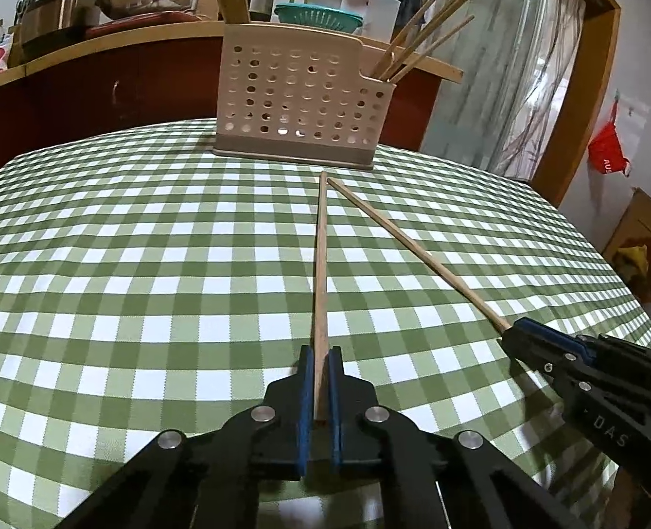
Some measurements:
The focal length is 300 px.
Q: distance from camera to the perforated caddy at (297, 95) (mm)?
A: 261 mm.
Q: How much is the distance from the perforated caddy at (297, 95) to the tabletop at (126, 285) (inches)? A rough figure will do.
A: 9 in.
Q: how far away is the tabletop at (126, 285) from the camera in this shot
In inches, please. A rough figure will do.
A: 5 in.
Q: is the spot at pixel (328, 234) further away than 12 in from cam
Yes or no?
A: No.
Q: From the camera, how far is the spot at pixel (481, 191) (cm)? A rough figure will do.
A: 38 cm.
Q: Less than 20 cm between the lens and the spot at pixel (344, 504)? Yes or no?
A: Yes.
